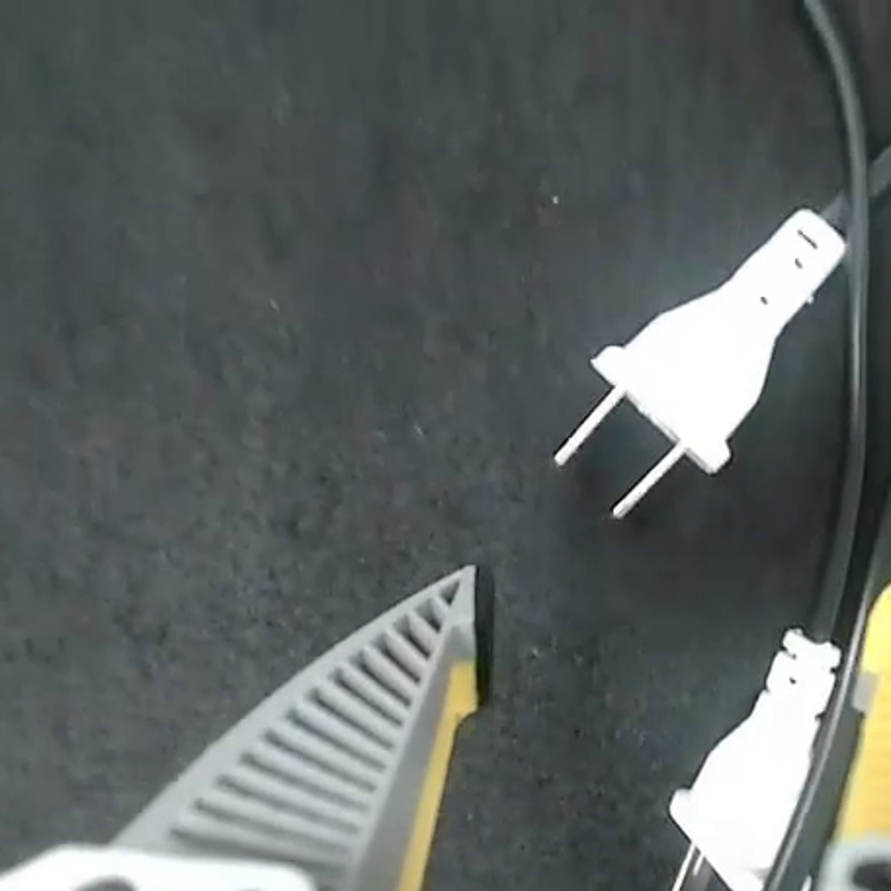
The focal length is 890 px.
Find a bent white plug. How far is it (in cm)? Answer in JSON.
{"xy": [733, 815], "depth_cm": 13.7}
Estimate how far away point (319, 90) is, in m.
0.134
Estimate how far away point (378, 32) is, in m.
0.132
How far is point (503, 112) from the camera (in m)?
0.133
